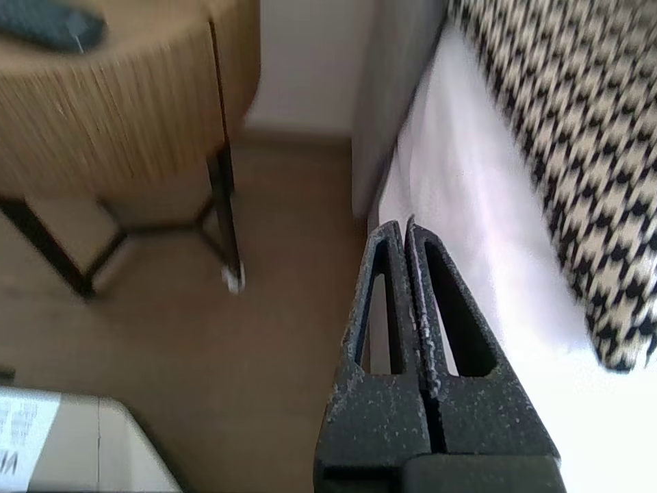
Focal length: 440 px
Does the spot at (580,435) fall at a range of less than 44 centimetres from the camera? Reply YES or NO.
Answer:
YES
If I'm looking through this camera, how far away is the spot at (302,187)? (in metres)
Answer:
1.040
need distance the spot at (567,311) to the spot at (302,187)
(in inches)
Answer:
32.2
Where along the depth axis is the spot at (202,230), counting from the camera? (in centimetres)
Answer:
91.7
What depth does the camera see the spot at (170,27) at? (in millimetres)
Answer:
379
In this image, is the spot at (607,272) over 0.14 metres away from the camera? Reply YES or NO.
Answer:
YES
